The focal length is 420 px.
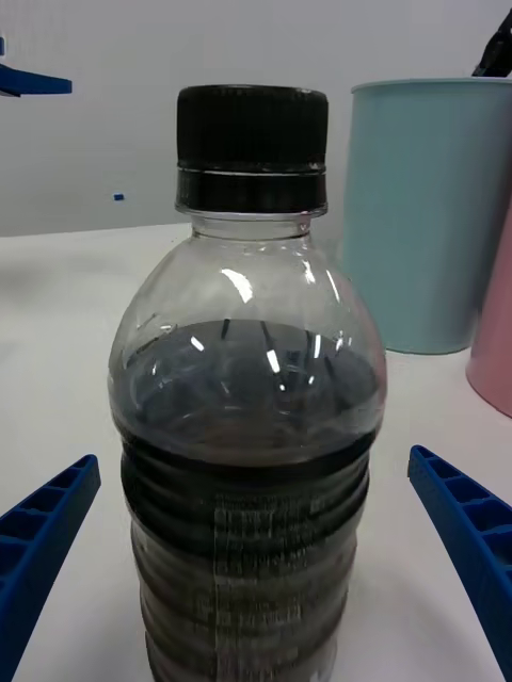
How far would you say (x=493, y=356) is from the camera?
312 mm

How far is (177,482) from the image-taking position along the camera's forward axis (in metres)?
0.086

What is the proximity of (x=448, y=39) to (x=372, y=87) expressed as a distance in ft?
6.407

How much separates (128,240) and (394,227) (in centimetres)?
54.4

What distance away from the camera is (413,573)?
0.188 m

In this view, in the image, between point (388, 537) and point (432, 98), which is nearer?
point (388, 537)

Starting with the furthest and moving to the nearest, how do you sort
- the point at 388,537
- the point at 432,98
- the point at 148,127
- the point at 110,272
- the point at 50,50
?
the point at 148,127 → the point at 50,50 → the point at 110,272 → the point at 432,98 → the point at 388,537

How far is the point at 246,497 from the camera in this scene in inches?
3.27

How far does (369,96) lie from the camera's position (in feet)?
1.106

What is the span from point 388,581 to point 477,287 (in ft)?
0.920

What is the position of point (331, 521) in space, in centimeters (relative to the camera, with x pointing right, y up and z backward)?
(1.8, -4.1, -9.6)

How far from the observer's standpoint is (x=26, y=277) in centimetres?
55.6

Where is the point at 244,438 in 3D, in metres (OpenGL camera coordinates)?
(-0.001, -0.018, -0.081)

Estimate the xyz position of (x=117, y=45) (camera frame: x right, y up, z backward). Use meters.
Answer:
(-0.393, 0.881, -1.216)

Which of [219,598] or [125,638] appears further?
[125,638]

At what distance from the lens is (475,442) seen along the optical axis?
0.274 m

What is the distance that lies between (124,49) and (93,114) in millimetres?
207

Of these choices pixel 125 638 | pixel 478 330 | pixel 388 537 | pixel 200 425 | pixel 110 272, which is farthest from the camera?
pixel 110 272

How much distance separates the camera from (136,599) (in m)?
0.173

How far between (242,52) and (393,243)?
1375mm

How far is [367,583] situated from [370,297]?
262mm

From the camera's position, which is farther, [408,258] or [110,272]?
[110,272]

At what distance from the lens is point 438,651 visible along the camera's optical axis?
0.158 m
